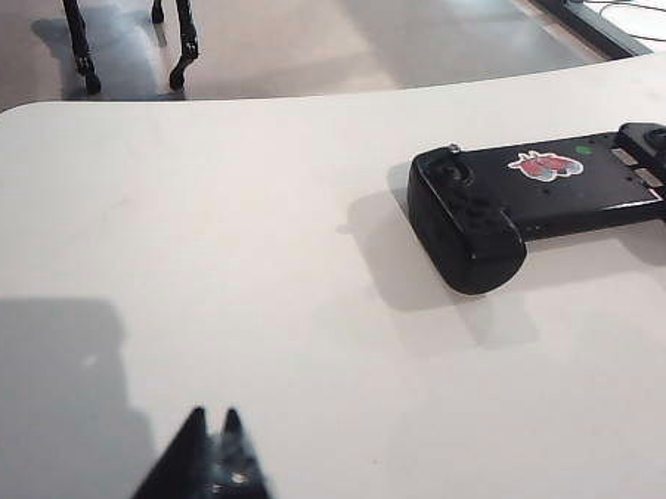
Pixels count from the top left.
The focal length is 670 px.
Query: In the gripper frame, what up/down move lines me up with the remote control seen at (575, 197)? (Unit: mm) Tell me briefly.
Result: Shift 156 mm down.
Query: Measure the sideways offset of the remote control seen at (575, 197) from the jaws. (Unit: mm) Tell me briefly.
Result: Best guess: 205 mm right.
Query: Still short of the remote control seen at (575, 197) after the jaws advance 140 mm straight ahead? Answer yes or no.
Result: Yes
